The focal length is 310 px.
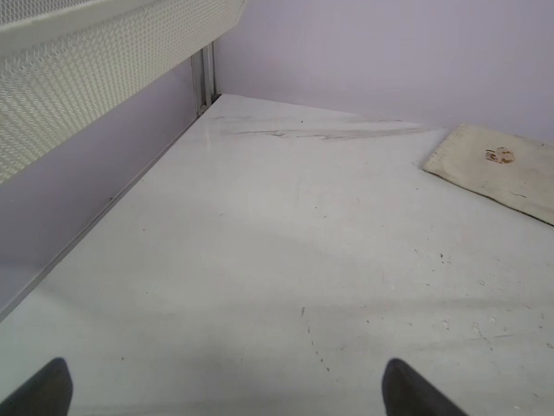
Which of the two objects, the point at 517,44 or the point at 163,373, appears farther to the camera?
the point at 517,44

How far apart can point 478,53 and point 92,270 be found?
473 mm

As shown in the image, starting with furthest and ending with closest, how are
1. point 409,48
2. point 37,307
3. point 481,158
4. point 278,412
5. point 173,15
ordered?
point 409,48, point 481,158, point 37,307, point 278,412, point 173,15

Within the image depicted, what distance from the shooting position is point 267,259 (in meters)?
0.26

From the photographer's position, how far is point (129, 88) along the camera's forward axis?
16.4 cm

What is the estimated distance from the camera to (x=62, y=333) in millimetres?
202

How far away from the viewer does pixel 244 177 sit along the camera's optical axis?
0.34 meters

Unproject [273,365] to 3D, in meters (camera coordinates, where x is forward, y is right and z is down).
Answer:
(0.204, -0.004, 0.095)

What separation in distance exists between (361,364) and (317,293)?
53 millimetres

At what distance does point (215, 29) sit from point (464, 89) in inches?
13.19

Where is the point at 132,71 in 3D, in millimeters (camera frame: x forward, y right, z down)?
(156, -78, -69)

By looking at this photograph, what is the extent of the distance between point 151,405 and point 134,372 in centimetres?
2.3

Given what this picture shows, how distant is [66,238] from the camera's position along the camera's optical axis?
0.28 meters

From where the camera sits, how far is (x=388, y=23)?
40.7cm

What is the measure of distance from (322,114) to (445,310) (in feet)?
0.95

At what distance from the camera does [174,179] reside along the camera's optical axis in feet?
1.08

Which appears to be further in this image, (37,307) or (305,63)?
(305,63)

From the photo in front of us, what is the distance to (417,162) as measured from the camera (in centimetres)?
37.8

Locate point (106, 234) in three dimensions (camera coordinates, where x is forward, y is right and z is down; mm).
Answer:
(269, -159, 23)

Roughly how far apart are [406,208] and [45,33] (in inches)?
12.13

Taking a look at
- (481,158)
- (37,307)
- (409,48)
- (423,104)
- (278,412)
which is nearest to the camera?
(278,412)

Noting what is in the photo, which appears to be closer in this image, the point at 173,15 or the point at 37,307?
the point at 173,15

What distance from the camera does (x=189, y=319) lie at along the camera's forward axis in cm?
22.0
